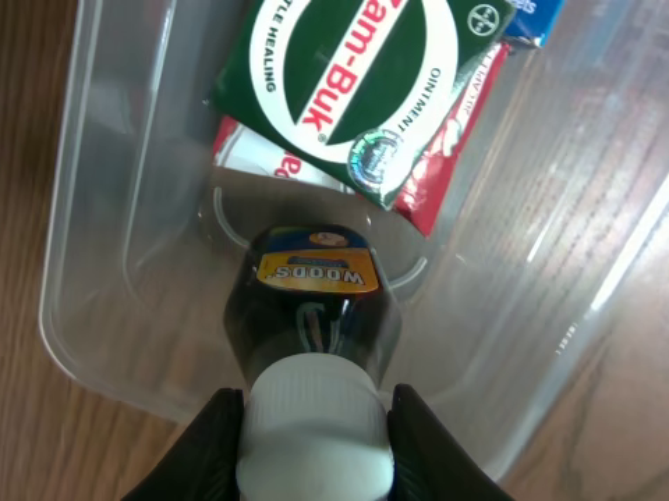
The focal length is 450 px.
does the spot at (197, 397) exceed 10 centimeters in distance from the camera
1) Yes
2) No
1) Yes
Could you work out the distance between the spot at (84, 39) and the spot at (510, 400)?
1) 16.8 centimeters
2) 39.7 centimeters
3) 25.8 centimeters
3) 25.8 centimeters
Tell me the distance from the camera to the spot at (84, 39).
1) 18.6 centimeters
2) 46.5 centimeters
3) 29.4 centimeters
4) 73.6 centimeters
1) 18.6 centimeters
